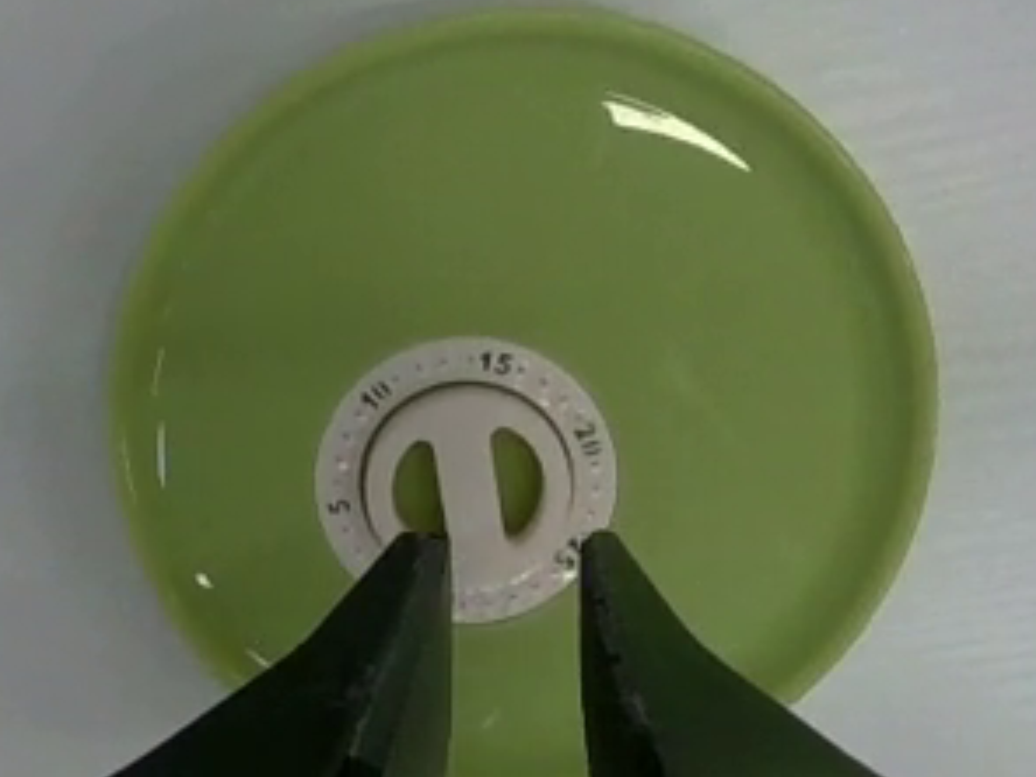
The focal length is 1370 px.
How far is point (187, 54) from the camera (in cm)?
18.7
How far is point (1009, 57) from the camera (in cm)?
19.0
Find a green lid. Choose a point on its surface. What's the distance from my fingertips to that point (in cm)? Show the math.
Where the fingertips would meet: pixel (505, 570), depth ~ 14.9 cm
Green lid: pixel (554, 201), depth ~ 18.7 cm
Forward = object depth - fingertip depth = 18.7 - 14.9 = 3.8 cm
Right of the fingertips ~ 0.7 cm
Down from the fingertips ~ -4.5 cm
Straight-line distance = sqrt(forward**2 + right**2 + down**2) = sqrt(3.8**2 + 0.7**2 + (-4.5)**2) = 5.9 cm
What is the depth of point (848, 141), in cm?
19.3
